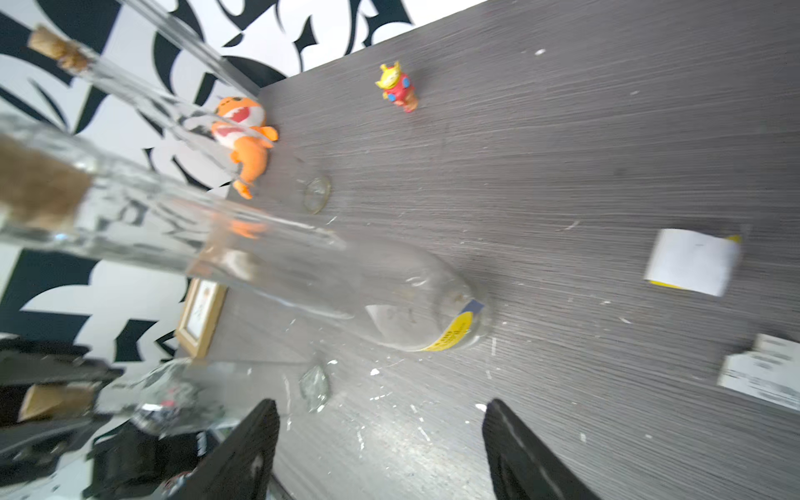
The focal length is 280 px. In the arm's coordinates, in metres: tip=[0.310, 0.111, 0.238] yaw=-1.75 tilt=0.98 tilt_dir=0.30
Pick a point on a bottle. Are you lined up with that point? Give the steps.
Bottle: pixel (87, 205)
Spot straight below the gripper: (521, 384)
Gap right in the picture ≈ -0.033 m
Gap up in the picture ≈ 0.047 m
Picture right, in the arm's axes = (cos(yaw), sin(yaw)) = (cos(-1.75), sin(-1.75)) = (-0.178, -0.984)
Picture up, in the arm's axes = (-sin(yaw), cos(yaw)) = (0.984, -0.178)
Move = gap right · picture right + gap up · picture up = -0.033 · (-0.178, -0.984) + 0.047 · (0.984, -0.178) = (0.052, 0.024) m
Goal = tip + move = (0.310, 0.111) + (0.052, 0.024) = (0.362, 0.135) m
Distance to move = √(0.052² + 0.024²) = 0.057 m
Lined up (within 0.02 m)? 0.057 ≥ 0.02, so no
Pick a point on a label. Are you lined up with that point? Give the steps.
Label: pixel (459, 327)
Spot straight below the gripper: (521, 384)
Gap right in the picture ≈ -0.016 m
Gap up in the picture ≈ 0.040 m
Picture right, in the arm's axes = (cos(yaw), sin(yaw)) = (cos(-1.75), sin(-1.75)) = (-0.178, -0.984)
Picture up, in the arm's axes = (-sin(yaw), cos(yaw)) = (0.984, -0.178)
Move = gap right · picture right + gap up · picture up = -0.016 · (-0.178, -0.984) + 0.040 · (0.984, -0.178) = (0.042, 0.009) m
Goal = tip + move = (0.310, 0.111) + (0.042, 0.009) = (0.352, 0.120) m
Distance to move = √(0.042² + 0.009²) = 0.043 m
Lined up (within 0.02 m)? 0.043 ≥ 0.02, so no
